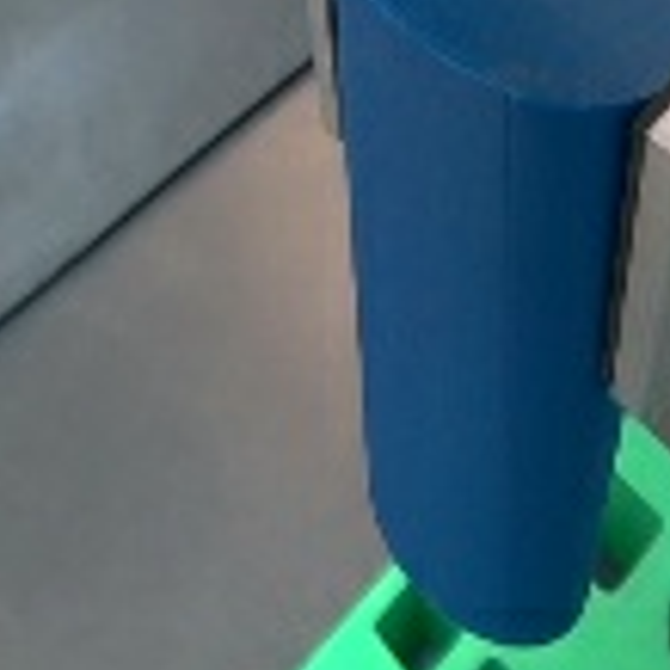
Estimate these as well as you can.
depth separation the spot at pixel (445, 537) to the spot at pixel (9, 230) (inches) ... 15.2
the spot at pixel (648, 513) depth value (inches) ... 14.9
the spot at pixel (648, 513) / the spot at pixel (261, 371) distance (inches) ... 8.3
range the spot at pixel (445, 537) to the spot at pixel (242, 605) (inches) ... 11.6
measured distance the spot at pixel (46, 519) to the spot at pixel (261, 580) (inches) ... 4.4
